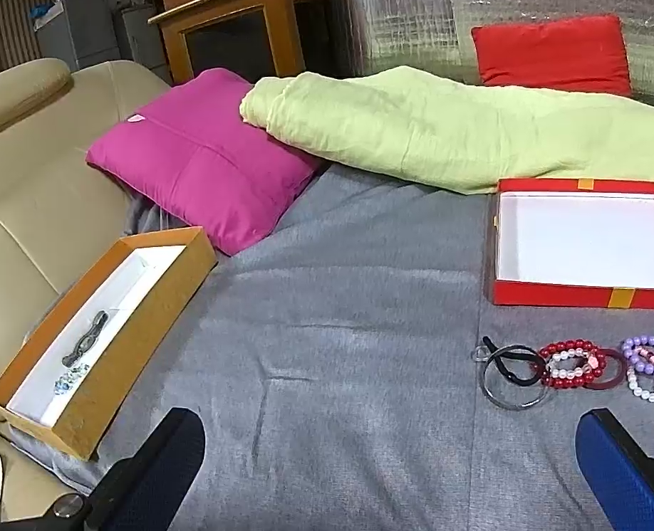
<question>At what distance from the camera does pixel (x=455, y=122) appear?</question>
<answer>67.5 cm, roughly.</answer>
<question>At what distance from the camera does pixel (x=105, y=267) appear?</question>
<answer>65.1 cm, roughly.</answer>
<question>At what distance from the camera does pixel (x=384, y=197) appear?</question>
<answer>69.1 cm, roughly.</answer>
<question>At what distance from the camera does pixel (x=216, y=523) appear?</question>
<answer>33.0 cm, roughly.</answer>
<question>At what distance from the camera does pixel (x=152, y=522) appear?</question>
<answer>8.0 cm, roughly.</answer>
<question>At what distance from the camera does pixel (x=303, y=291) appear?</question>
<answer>53.5 cm, roughly.</answer>
